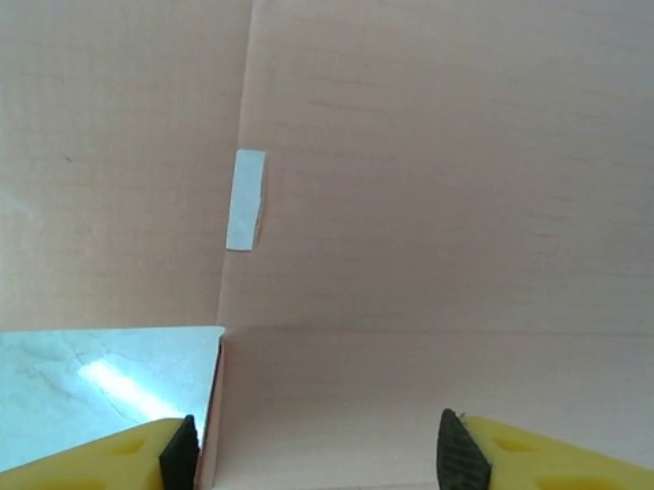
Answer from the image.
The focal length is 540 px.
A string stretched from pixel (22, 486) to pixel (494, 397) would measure fourteen centimetres.
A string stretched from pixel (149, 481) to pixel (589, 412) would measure fifteen centimetres.
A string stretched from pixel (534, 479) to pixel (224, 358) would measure eleven centimetres.
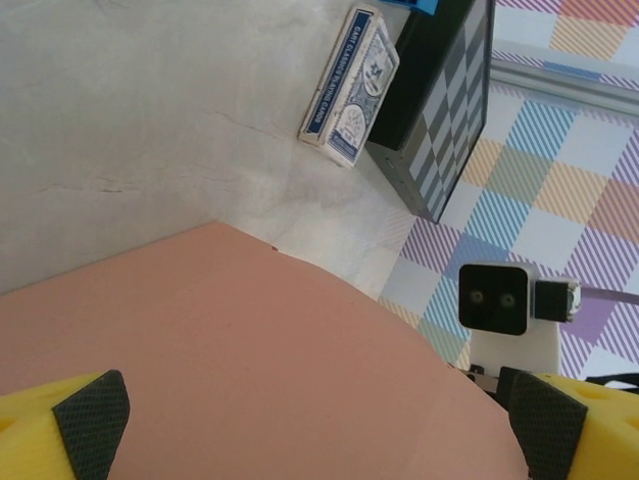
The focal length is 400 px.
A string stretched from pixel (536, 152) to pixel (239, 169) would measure sixty-six centimetres.
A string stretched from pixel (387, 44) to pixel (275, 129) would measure ten centimetres.
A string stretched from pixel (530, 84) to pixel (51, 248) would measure seventy-eight centimetres.
